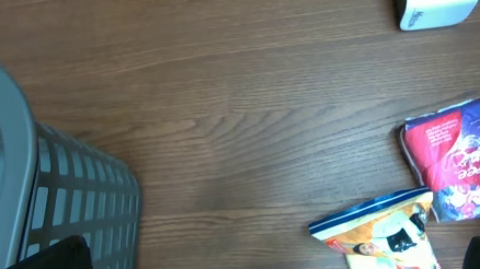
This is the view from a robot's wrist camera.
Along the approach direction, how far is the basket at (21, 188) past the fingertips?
3.6 in.
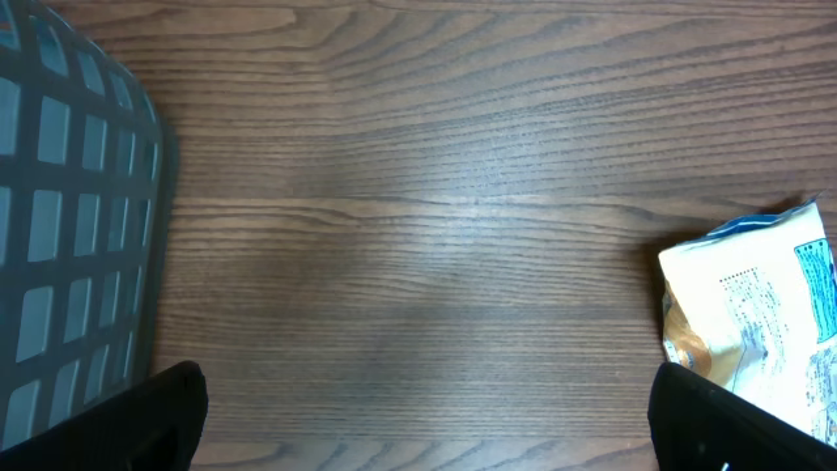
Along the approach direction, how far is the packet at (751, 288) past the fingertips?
6.1 in.
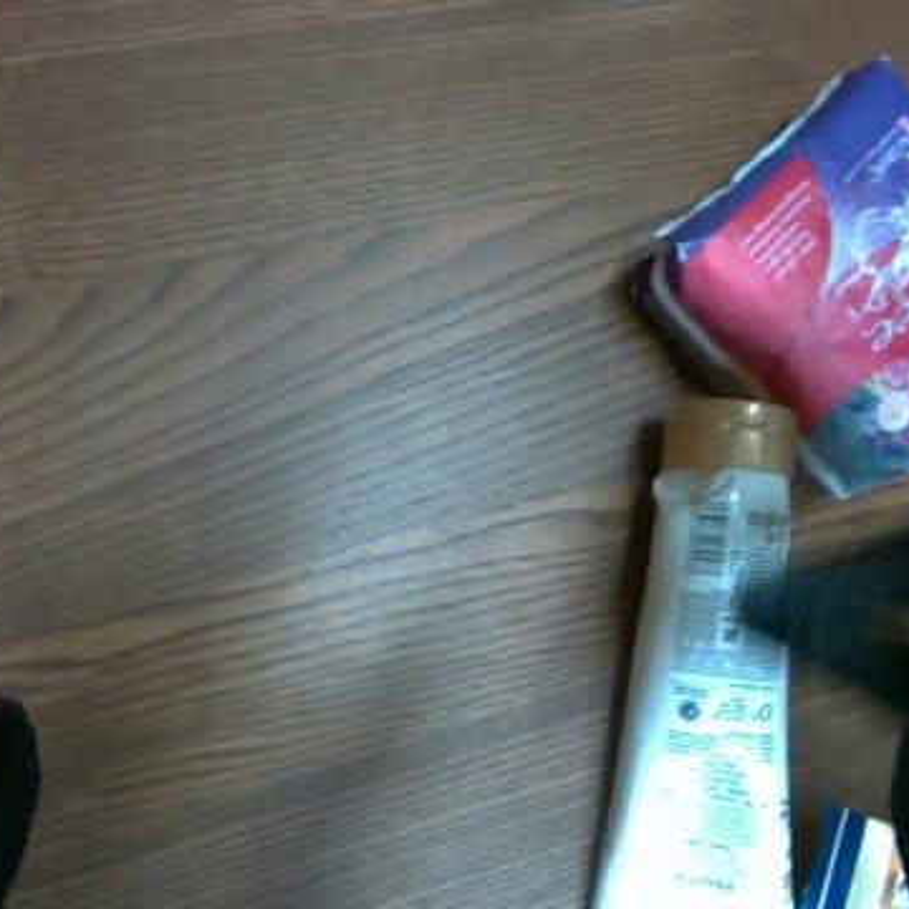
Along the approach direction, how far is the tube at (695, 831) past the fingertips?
5.1 in.
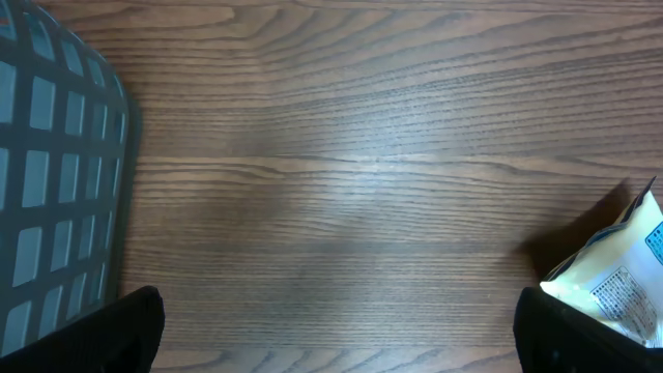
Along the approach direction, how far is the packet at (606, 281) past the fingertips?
4.2 in.
